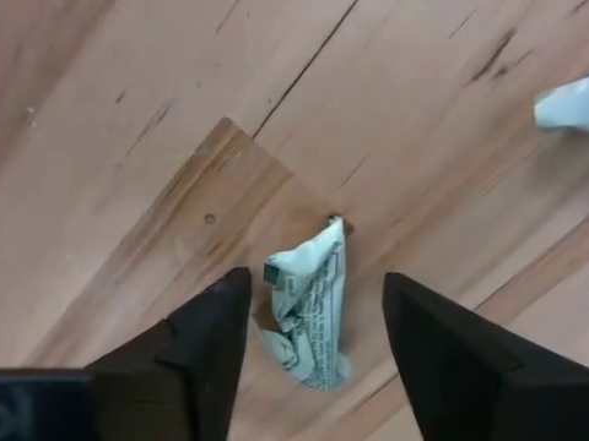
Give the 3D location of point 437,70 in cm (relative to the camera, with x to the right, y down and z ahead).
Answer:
(2.8, -3.0, 7.9)

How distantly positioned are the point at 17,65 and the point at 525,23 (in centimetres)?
9.8

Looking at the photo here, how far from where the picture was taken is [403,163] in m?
0.087

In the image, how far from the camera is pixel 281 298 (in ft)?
0.310

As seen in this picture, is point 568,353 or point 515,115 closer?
point 515,115

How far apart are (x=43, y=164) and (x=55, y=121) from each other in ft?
0.034

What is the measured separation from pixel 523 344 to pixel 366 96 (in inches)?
2.11

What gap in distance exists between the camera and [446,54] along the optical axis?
0.078 meters

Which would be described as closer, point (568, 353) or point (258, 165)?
point (258, 165)

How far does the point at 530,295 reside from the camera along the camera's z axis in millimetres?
103

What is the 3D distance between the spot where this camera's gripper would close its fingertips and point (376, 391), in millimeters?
34

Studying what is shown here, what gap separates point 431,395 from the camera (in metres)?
0.079

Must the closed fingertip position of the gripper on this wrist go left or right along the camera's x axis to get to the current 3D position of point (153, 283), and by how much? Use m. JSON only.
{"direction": "left", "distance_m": 0.042}

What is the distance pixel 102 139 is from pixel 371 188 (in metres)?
0.058

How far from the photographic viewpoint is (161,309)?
3.94 inches

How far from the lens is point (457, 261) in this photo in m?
0.098

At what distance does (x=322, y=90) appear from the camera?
8.0cm

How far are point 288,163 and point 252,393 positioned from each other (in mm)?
69

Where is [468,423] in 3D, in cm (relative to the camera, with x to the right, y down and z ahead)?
(2.9, 3.4, 6.7)

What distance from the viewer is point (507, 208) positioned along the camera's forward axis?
0.303 feet

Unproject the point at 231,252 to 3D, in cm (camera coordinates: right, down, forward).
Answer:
(-1.5, 0.8, 9.4)

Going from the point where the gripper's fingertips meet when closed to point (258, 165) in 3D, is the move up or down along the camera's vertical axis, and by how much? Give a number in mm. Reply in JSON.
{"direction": "up", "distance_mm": 32}

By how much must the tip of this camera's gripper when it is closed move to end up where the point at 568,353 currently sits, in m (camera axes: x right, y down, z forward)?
(0.069, 0.017, 0.002)
